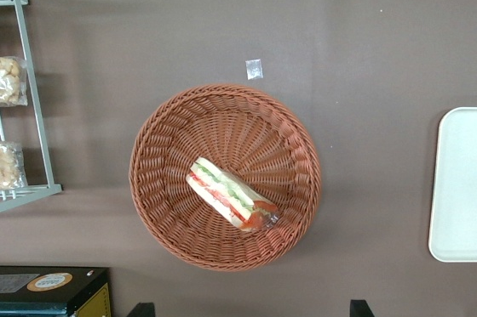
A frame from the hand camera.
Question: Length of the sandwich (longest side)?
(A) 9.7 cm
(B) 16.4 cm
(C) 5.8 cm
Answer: (B) 16.4 cm

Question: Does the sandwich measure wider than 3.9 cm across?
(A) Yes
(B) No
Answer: (A) Yes

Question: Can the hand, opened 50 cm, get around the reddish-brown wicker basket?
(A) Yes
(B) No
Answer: (A) Yes

